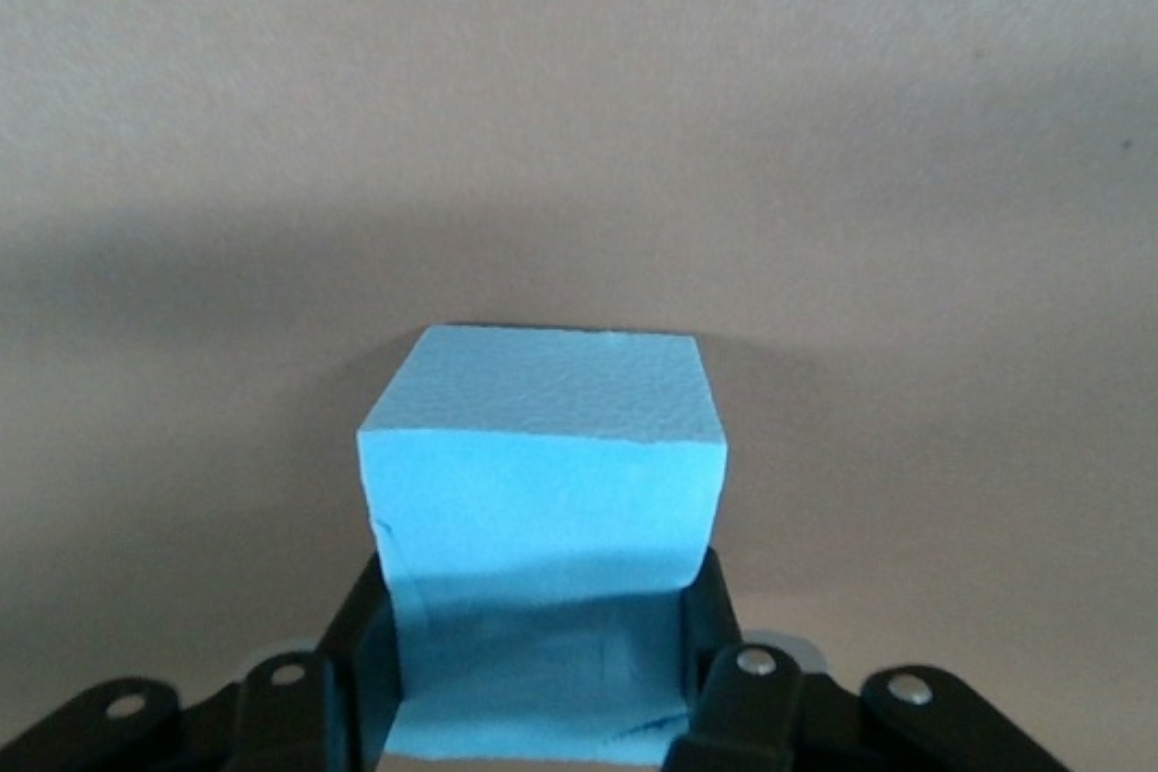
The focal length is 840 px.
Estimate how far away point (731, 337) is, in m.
0.19
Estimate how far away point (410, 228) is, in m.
0.18
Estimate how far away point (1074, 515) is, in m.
0.20
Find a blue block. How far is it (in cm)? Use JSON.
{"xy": [543, 465], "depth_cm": 13.5}
